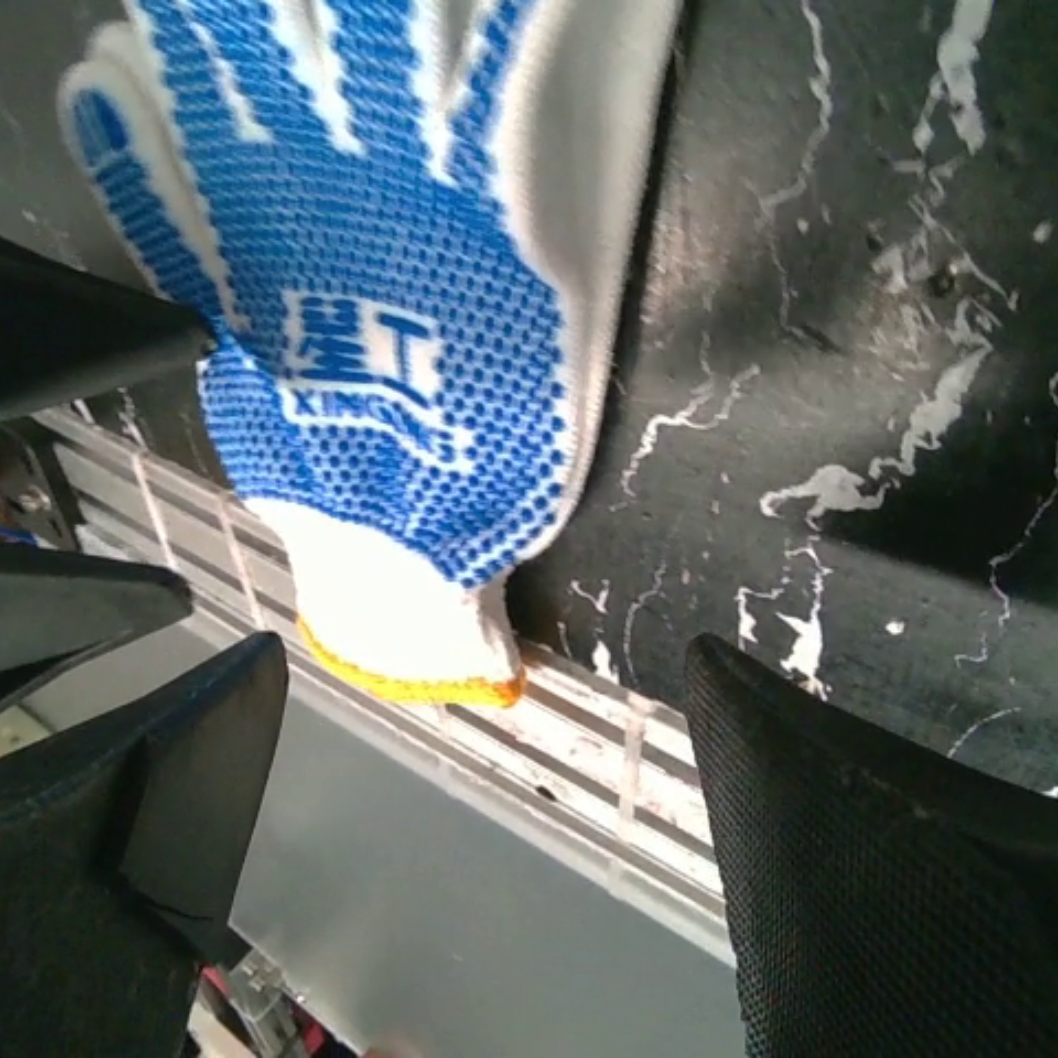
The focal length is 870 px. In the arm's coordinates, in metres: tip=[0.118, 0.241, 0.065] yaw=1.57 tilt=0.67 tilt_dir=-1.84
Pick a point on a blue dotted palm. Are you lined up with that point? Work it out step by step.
Blue dotted palm: at (382, 384)
Going straight down, the gripper lands at: (642, 504)
Gap right in the image ~ -0.059 m
Gap up in the image ~ 0.014 m
Image right, in the arm's axes = (cos(yaw), sin(yaw)) = (cos(1.57), sin(1.57)) = (0.001, 1.000)
Image up, in the arm's axes = (-sin(yaw), cos(yaw)) = (-1.000, 0.001)
Move = gap right * image right + gap up * image up = -0.059 * (0.001, 1.000) + 0.014 * (-1.000, 0.001) = (-0.014, -0.059) m
New position = tip + move = (0.118, 0.241) + (-0.014, -0.059) = (0.104, 0.182) m
Length of the move = sqrt((-0.014)**2 + (-0.059)**2) = 0.061 m
Lined up (within 0.02 m)? 0.061 >= 0.02, so no
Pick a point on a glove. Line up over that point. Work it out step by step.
Glove: at (389, 188)
Going straight down, the gripper lands at: (642, 504)
Gap right in the image ~ -0.052 m
Gap up in the image ~ 0.058 m
Image right, in the arm's axes = (cos(yaw), sin(yaw)) = (cos(1.57), sin(1.57)) = (0.001, 1.000)
Image up, in the arm's axes = (-sin(yaw), cos(yaw)) = (-1.000, 0.001)
Move = gap right * image right + gap up * image up = -0.052 * (0.001, 1.000) + 0.058 * (-1.000, 0.001) = (-0.058, -0.052) m
New position = tip + move = (0.118, 0.241) + (-0.058, -0.052) = (0.060, 0.189) m
Length of the move = sqrt((-0.058)**2 + (-0.052)**2) = 0.078 m
Lined up to begin with (within 0.02 m)? 0.078 >= 0.02, so no
